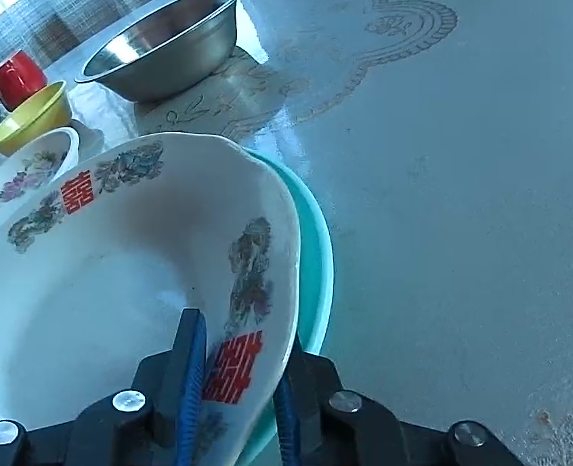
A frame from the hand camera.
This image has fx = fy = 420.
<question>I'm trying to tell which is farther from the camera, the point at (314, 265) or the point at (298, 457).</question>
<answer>The point at (314, 265)</answer>
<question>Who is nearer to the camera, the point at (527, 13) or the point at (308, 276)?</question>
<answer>The point at (308, 276)</answer>
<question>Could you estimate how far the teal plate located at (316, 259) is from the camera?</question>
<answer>14.6 cm</answer>
